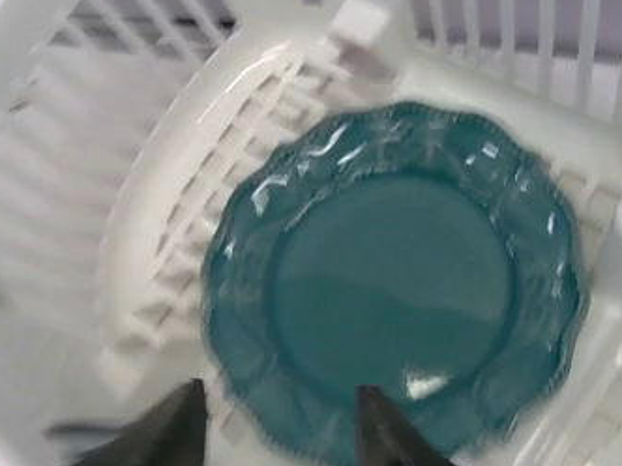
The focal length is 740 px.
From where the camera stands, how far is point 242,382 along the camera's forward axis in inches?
14.94

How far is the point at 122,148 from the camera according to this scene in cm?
48.5

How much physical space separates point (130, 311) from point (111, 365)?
0.037m

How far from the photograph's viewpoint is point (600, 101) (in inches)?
15.47

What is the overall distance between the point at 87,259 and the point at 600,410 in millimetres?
321

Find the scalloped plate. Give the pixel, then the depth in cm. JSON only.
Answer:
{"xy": [394, 281], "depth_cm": 39.9}

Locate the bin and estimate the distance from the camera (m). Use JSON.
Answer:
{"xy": [12, 122], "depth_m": 0.408}

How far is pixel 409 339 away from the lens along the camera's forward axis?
0.383 metres

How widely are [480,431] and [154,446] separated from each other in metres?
0.265

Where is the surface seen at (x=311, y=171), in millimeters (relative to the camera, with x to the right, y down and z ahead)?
(0, -34, 426)

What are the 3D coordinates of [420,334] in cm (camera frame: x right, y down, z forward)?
(5.7, 5.3, 38.2)

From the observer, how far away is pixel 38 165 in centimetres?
42.6

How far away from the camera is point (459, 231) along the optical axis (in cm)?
39.5

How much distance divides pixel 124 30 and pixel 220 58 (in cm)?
8.2

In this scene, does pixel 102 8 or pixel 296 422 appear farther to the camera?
pixel 102 8

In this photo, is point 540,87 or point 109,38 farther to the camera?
point 109,38

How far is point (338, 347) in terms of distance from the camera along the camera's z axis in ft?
1.288

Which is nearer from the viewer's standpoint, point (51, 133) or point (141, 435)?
point (141, 435)

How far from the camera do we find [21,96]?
0.411m
